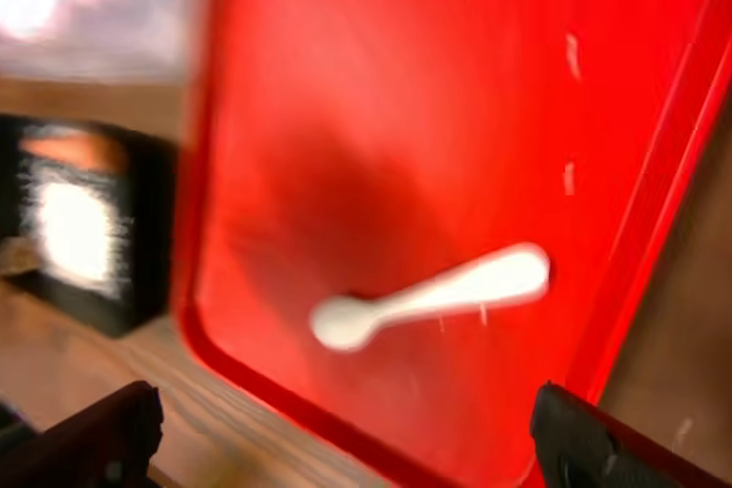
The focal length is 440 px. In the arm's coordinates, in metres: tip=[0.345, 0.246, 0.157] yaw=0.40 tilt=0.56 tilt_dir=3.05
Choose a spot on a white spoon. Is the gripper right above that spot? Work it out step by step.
White spoon: at (500, 279)
Going straight down, the gripper lands at: (493, 264)
Gap right in the image ≈ 0.005 m
Gap up in the image ≈ -0.007 m
Image right, in the arm's axes = (cos(yaw), sin(yaw)) = (cos(0.40), sin(0.40)) = (0.921, 0.389)
Image up, in the arm's axes = (-sin(yaw), cos(yaw)) = (-0.389, 0.921)
Move = gap right · image right + gap up · image up = 0.005 · (0.921, 0.389) + (-0.007) · (-0.389, 0.921) = (0.007, -0.005) m
New position = tip + move = (0.345, 0.246) + (0.007, -0.005) = (0.352, 0.241) m
Length of the move = √(0.007² + (-0.005)²) = 0.009 m
Lined up (within 0.02 m)? 0.009 < 0.02, so yes
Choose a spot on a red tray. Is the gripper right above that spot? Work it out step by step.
Red tray: at (431, 133)
Going straight down, the gripper lands at: (493, 264)
Gap right in the image ≈ -0.037 m
Gap up in the image ≈ 0.069 m
Image right, in the arm's axes = (cos(yaw), sin(yaw)) = (cos(0.40), sin(0.40)) = (0.921, 0.389)
Image up, in the arm's axes = (-sin(yaw), cos(yaw)) = (-0.389, 0.921)
Move = gap right · image right + gap up · image up = -0.037 · (0.921, 0.389) + 0.069 · (-0.389, 0.921) = (-0.061, 0.049) m
New position = tip + move = (0.345, 0.246) + (-0.061, 0.049) = (0.284, 0.295) m
Length of the move = √((-0.061)² + 0.049²) = 0.078 m
Lined up (within 0.02 m)? 0.078 ≥ 0.02, so no
